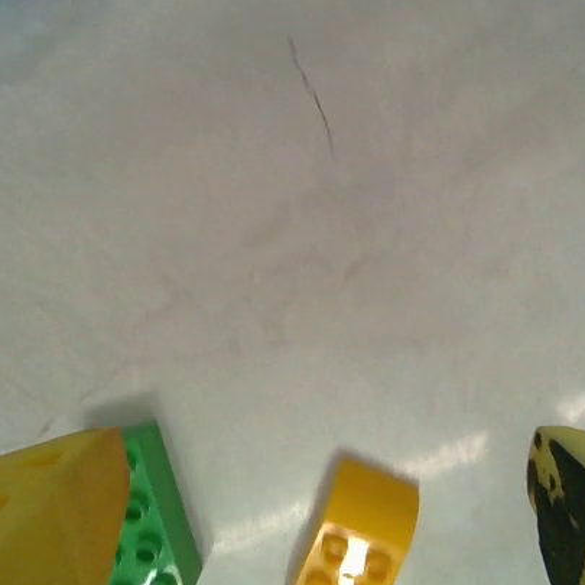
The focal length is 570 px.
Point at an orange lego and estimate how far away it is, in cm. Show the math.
Location: (367, 523)
Edge pixels: (318, 520), (407, 552)
Span in pixels = √((407 − 318)² + (552 − 520)²) = 95 px
Physical span ≈ 3.3 cm
Depth = focal length × physical span / span in pixels = 570 × 3.3 / 95 = 19.8 cm
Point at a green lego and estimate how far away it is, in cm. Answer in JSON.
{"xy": [158, 552], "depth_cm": 20.3}
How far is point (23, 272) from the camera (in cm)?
22.1
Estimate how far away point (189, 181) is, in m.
0.212
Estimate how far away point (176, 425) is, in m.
0.220
